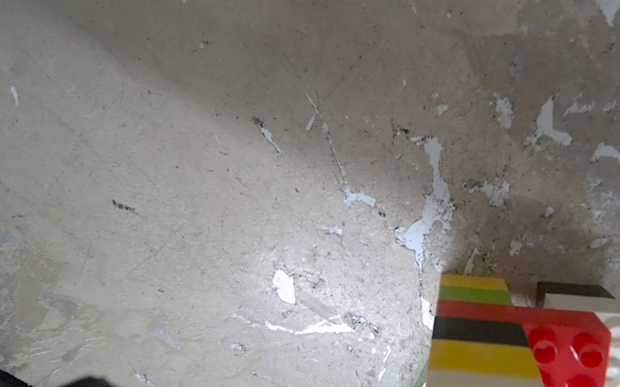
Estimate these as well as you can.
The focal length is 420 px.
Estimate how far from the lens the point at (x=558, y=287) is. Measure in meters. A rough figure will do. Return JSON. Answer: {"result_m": 0.17}
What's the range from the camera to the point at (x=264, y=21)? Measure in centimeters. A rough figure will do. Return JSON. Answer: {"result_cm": 22}
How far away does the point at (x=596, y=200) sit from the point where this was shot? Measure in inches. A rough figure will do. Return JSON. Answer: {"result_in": 7}
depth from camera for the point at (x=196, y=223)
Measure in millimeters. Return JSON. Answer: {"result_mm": 238}
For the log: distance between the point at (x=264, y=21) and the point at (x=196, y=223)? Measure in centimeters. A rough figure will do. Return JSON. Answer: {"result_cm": 10}
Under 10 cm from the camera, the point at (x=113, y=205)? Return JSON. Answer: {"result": false}
